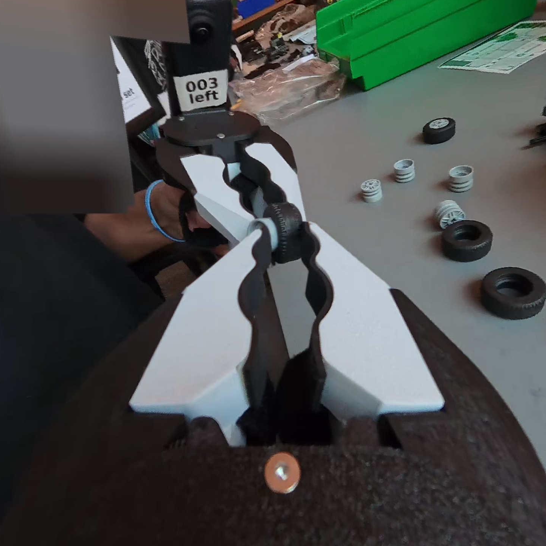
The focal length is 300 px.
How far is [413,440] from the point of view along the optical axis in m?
0.057

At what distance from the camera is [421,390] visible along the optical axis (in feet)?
0.215

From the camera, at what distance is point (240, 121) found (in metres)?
0.236

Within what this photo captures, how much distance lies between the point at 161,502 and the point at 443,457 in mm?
48

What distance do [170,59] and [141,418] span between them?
224 mm

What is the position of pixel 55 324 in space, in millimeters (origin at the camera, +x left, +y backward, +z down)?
(167, -245, 39)

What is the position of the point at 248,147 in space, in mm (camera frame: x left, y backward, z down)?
(17, -215, -90)

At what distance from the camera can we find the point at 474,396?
6.4 cm

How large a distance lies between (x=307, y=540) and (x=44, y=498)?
43 mm

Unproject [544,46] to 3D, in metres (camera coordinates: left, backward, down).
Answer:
(-0.336, -0.348, -0.280)

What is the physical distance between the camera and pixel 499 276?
17.0 centimetres

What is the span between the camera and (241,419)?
0.571ft

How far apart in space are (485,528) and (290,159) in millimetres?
205

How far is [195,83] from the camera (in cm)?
22.0

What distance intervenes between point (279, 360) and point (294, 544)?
170mm

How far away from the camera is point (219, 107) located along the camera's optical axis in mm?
247

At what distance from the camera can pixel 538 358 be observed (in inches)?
5.84

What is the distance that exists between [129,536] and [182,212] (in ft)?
0.693
